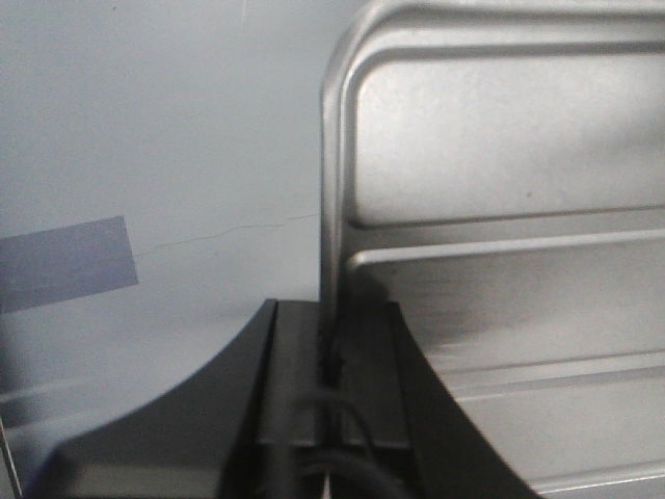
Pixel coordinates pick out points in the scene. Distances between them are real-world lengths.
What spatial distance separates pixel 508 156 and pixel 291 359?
0.066 metres

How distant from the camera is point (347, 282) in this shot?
11.3 centimetres

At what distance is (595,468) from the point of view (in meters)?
0.164

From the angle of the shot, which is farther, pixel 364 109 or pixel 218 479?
pixel 364 109

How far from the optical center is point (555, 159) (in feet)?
0.387

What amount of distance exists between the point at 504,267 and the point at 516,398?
41 millimetres

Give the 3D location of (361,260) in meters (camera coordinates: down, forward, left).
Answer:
(0.007, 0.112, -0.009)

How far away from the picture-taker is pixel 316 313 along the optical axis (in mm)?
112

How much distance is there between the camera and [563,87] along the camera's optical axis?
114mm

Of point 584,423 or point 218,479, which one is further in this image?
point 584,423

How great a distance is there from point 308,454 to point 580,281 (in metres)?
0.090

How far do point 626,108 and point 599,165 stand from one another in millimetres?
14

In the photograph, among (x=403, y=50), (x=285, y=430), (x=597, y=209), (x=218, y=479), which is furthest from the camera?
(x=597, y=209)

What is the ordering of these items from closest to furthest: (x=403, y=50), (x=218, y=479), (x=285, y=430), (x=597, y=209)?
1. (x=218, y=479)
2. (x=285, y=430)
3. (x=403, y=50)
4. (x=597, y=209)

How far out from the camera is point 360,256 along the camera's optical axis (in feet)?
0.369

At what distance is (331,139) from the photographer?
0.346 ft

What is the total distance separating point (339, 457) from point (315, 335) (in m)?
0.032

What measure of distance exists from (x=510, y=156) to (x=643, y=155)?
0.109 ft

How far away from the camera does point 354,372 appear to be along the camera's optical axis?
8.8cm

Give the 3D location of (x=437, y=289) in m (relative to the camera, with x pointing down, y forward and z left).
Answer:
(0.016, 0.131, -0.030)

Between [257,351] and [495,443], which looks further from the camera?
[495,443]

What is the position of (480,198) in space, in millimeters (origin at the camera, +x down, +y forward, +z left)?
(-7, 119, -37)

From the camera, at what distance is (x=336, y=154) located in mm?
107
